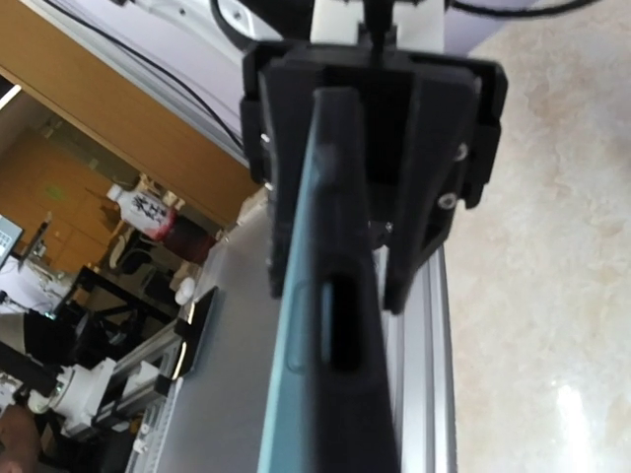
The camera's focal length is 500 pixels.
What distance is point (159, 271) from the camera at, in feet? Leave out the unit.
12
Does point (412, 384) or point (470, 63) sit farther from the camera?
point (412, 384)
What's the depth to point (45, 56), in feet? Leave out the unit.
5
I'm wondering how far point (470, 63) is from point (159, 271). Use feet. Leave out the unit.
12
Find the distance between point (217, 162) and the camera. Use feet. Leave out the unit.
6
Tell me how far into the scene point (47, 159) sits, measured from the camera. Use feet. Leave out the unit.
17
